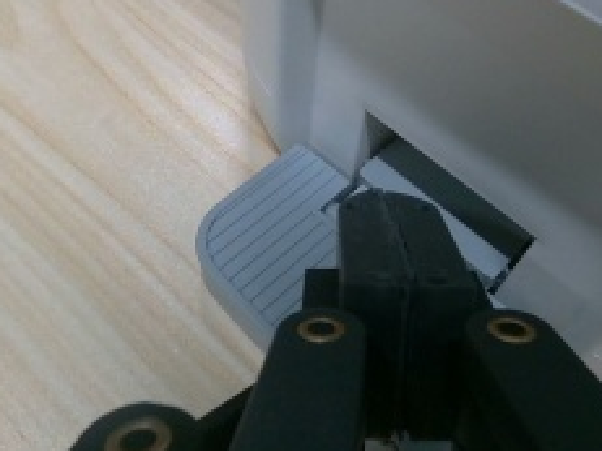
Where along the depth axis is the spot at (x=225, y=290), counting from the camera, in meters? 0.11 m
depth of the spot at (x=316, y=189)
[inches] 5 in
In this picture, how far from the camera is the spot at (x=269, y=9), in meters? 0.10 m
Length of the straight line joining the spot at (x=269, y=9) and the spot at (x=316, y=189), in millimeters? 37 mm
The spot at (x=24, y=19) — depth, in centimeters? 16 cm
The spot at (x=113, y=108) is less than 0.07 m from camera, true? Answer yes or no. No
